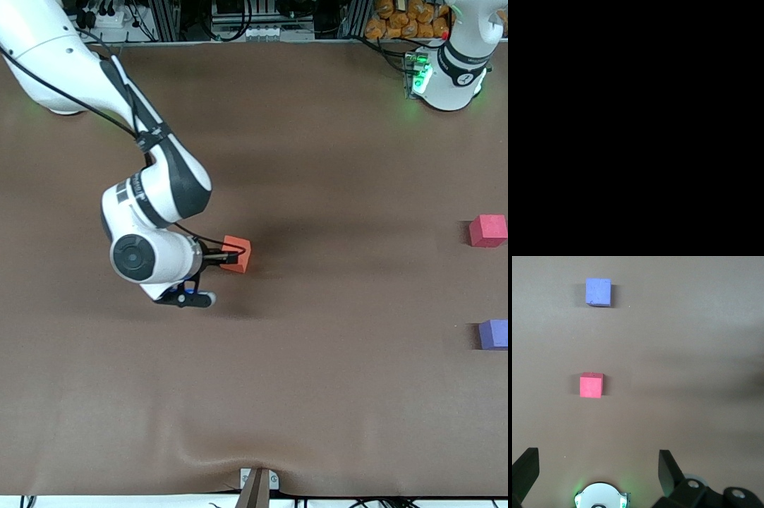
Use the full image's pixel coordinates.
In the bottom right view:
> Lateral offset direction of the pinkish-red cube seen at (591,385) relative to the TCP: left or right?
left
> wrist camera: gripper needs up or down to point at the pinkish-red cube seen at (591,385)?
up
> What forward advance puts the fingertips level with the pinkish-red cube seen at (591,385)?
around 412 mm
